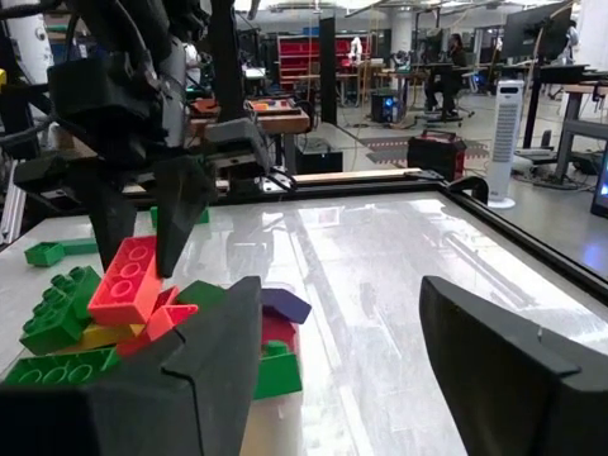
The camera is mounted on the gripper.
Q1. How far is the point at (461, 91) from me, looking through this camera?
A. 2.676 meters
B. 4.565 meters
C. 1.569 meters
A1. B

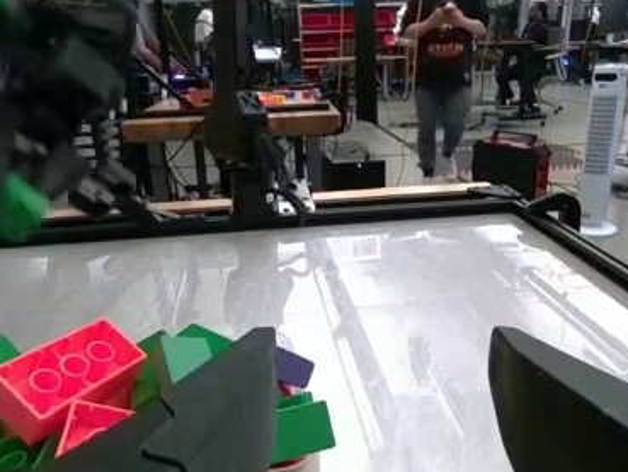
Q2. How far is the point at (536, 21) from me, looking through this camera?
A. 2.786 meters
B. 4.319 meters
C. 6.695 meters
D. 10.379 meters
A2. B

